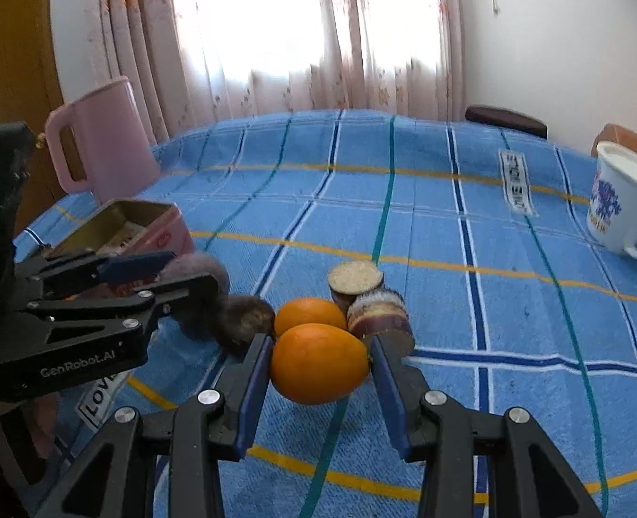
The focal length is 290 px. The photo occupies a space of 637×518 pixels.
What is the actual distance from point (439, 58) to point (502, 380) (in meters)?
2.203

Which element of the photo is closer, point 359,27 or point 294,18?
point 294,18

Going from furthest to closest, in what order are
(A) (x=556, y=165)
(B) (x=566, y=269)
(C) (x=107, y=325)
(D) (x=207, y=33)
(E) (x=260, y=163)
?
(D) (x=207, y=33), (E) (x=260, y=163), (A) (x=556, y=165), (B) (x=566, y=269), (C) (x=107, y=325)

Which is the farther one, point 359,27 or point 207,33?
point 359,27

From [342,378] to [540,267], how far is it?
7.71 inches

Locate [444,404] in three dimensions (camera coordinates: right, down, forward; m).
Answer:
(0.037, 0.042, 0.071)

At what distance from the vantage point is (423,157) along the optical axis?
0.320m

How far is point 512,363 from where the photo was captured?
13.0cm

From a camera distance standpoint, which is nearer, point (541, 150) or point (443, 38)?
point (541, 150)

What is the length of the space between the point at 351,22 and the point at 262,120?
3.974ft

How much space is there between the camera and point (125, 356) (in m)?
0.089

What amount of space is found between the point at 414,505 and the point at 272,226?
245mm

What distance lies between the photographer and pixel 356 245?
0.775 feet

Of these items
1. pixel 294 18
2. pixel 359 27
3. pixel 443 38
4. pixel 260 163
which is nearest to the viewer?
pixel 260 163

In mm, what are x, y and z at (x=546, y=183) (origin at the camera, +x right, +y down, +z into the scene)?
(275, -93, 261)

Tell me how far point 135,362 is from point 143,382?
0.079 meters

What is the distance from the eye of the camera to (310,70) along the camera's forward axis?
1191 mm

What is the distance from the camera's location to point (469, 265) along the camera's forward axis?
0.654 feet

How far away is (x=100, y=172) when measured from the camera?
0.380 m

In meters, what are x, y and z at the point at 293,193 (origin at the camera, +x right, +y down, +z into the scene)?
(-0.028, -0.073, 0.321)

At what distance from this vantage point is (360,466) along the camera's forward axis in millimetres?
107

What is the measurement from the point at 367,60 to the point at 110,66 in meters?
1.235

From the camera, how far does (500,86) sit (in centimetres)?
166.7
